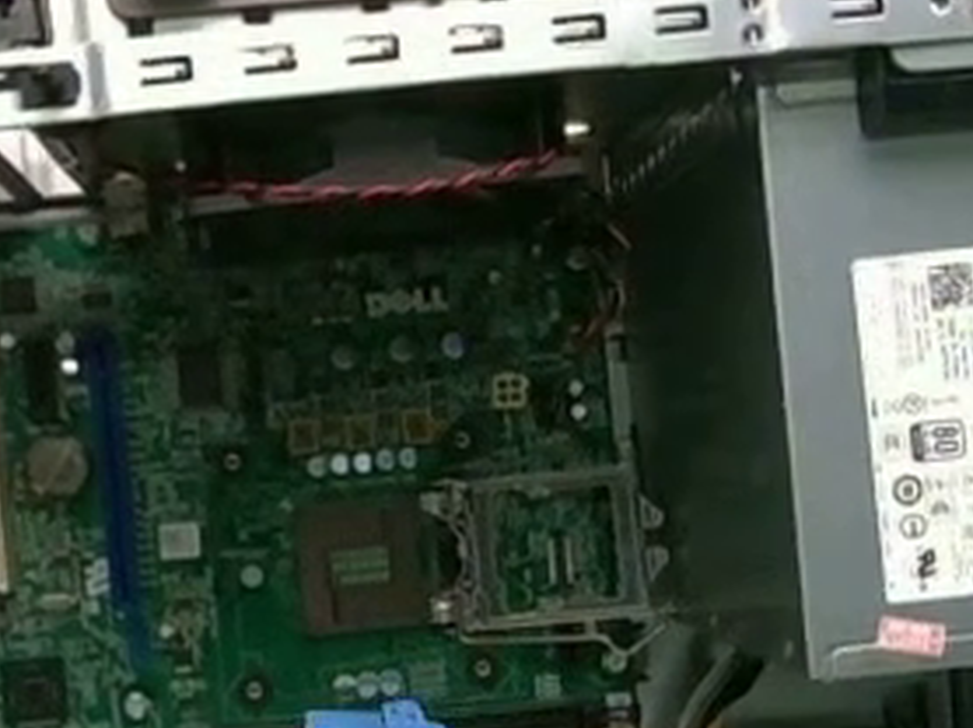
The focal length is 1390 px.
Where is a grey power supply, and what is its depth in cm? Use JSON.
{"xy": [964, 404], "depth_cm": 30.8}
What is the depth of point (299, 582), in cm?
44.9
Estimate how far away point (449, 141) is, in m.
0.307
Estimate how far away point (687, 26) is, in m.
0.292
